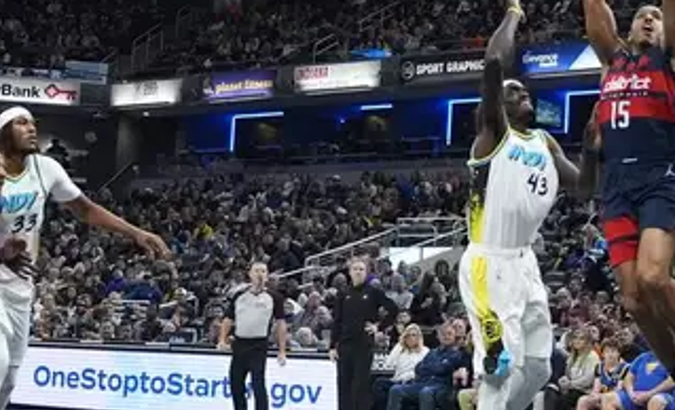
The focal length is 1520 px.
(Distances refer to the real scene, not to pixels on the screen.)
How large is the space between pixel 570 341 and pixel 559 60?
53.8ft

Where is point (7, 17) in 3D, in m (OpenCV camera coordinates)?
(-9.57, -5.44, 44.59)

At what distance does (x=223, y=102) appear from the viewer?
40.5 m

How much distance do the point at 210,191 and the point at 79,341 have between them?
15427mm

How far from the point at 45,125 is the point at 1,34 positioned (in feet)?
10.5

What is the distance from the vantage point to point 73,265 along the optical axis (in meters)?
33.9

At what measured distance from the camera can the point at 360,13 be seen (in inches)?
1608

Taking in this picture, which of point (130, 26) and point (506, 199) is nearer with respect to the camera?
point (506, 199)

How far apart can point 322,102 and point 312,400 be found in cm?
2058

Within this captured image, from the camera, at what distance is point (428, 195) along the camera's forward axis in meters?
33.4

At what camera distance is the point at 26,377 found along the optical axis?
23832mm

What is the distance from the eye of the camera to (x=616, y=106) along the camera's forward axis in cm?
854

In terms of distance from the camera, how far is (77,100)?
139ft

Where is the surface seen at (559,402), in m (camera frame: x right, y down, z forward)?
(2.58, 2.30, 17.64)

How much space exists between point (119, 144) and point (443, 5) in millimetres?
11925

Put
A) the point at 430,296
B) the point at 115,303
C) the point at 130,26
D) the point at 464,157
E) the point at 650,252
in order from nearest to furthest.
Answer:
the point at 650,252
the point at 430,296
the point at 115,303
the point at 464,157
the point at 130,26

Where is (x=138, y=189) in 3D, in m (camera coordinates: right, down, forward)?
(-5.49, -0.44, 42.41)

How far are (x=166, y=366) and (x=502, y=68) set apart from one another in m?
14.7

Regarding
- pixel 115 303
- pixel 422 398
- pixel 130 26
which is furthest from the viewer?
pixel 130 26

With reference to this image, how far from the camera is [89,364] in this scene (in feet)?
75.5

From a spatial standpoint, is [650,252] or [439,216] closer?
[650,252]

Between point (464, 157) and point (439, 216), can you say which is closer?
point (439, 216)

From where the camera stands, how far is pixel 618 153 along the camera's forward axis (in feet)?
28.0
